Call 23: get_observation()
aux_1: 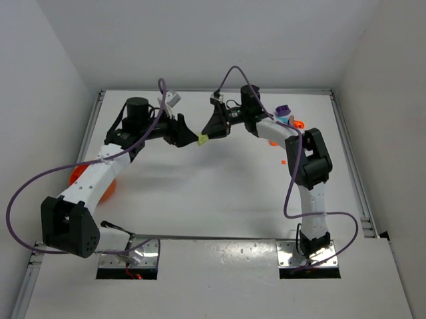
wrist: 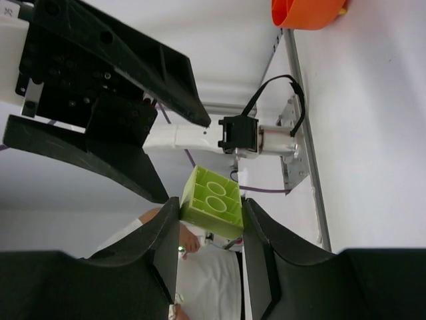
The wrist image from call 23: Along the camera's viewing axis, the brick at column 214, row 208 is 140 millimeters out.
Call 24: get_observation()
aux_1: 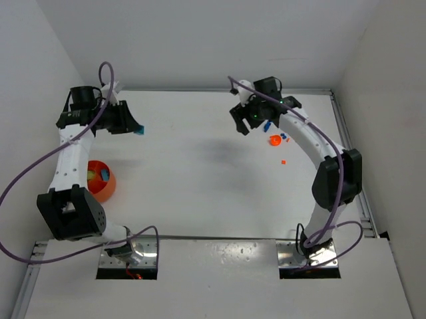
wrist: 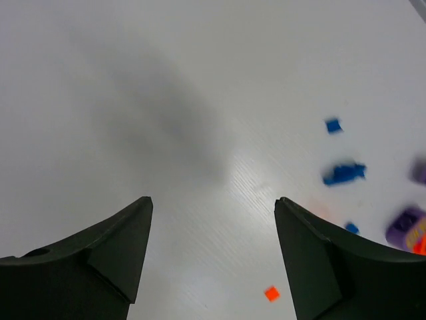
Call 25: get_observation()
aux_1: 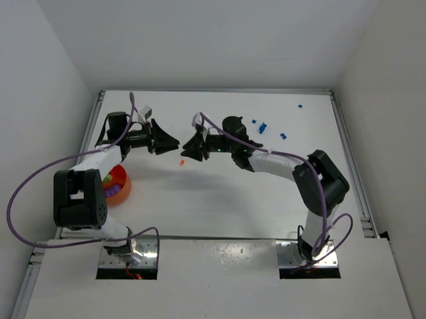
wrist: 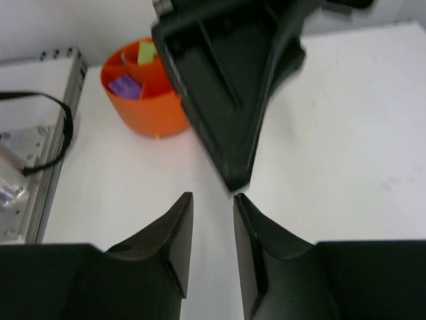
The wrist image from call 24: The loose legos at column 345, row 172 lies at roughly 329 millimeters from the camera.
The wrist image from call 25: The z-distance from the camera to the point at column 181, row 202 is 133 millimeters.
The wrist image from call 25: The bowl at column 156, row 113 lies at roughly 362 millimeters from the camera.
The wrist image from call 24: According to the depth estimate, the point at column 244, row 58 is 317 millimeters from the camera.
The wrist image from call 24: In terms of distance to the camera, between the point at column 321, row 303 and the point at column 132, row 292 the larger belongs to the point at column 132, row 292.
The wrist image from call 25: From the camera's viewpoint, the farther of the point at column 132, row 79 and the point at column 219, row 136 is the point at column 132, row 79.
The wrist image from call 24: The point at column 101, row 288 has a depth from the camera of 82 millimeters.
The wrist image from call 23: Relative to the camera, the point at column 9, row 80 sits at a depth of 179 millimeters.
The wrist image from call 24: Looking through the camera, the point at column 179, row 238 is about 332 millimeters away.
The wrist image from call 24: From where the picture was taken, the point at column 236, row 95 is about 321 millimeters away.
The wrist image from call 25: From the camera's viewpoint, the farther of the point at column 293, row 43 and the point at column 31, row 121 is the point at column 31, row 121.
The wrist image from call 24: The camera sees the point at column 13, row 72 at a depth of 299 millimeters.
